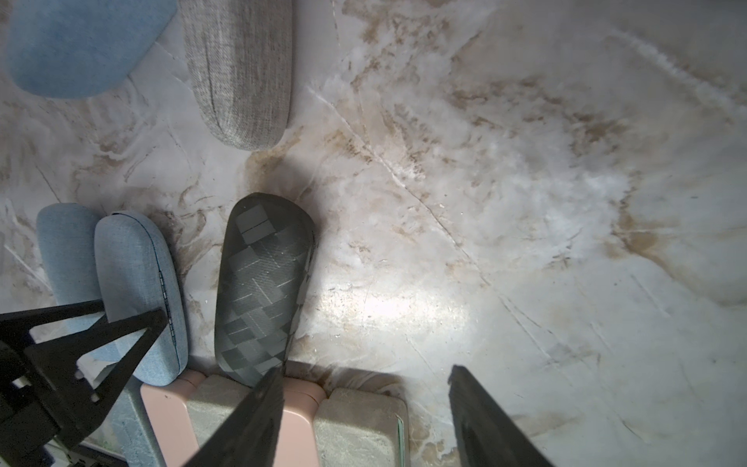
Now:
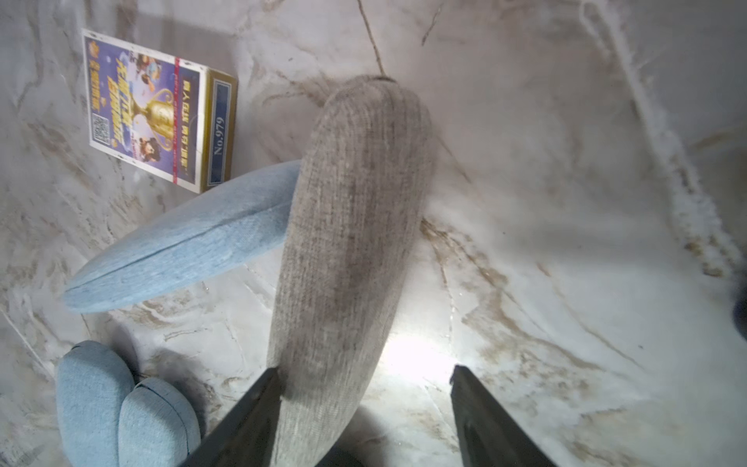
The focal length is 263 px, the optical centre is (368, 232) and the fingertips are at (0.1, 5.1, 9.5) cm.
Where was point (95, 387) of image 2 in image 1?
[67, 228]
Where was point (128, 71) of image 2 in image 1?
out of view
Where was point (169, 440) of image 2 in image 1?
[136, 244]
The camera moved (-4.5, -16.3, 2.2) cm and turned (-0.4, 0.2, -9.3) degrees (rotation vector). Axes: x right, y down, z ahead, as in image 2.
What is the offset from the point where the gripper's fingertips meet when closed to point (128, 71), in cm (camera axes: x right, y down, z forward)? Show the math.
Match in image 1: out of view, so can't triangulate
Depth ≈ 13.8 cm
Right of the camera ≈ -12.6 cm
Down from the camera ≈ -7.9 cm
Offset = (right, down, depth) - fingertips = (-12.6, -7.9, 13.8) - (0.1, 5.1, 9.5) = (-12.7, -13.0, 4.3) cm
Is that point where the fingertips would close? no
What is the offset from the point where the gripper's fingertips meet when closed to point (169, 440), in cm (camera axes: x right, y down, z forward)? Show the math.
Match in image 1: (136, 244)
Lens distortion: small
With the camera's turn undone = (136, 244) rotated by (0.4, -0.2, 9.3) degrees = (136, 204)
Shift in y = 204 - 440 = -236 px
Pixels from centre = 204 - 232 = -28 px
Depth = (focal length · move down - pixels from centre · move ahead) / shift = (263 · (-16.3) - (-28) · 2.2) / (-236) = (-4286.9 - (-61.6)) / (-236) = -4225.3 / (-236) = 17.9 cm
Right of the camera ≈ -13.6 cm
Down from the camera ≈ 13.3 cm
Offset = (right, down, depth) - fingertips = (-13.6, 13.3, 17.9) - (0.1, 5.1, 9.5) = (-13.7, 8.2, 8.4) cm
Is that point where the fingertips would close? no
